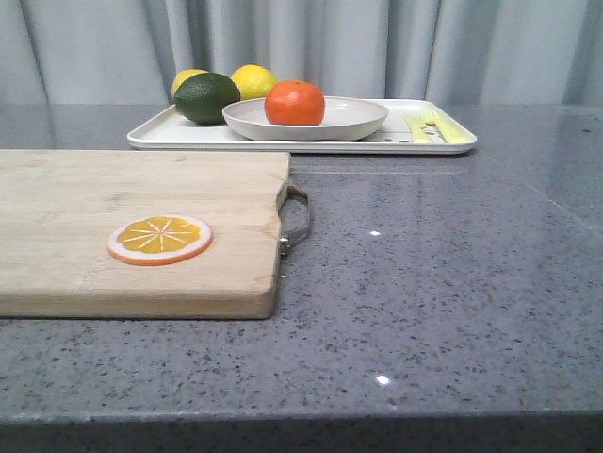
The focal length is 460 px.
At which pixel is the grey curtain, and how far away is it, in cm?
(53, 52), 74.4 cm
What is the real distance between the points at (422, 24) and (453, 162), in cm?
34.3
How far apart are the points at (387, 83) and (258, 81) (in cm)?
25.6
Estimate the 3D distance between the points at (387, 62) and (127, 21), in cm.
41.8
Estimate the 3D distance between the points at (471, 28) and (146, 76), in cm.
52.5
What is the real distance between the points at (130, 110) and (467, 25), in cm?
55.8
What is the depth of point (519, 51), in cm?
76.8
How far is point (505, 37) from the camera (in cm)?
77.8
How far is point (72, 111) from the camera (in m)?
0.767
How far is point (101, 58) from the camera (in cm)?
72.4
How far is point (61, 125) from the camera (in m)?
0.780
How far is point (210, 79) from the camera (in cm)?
57.6
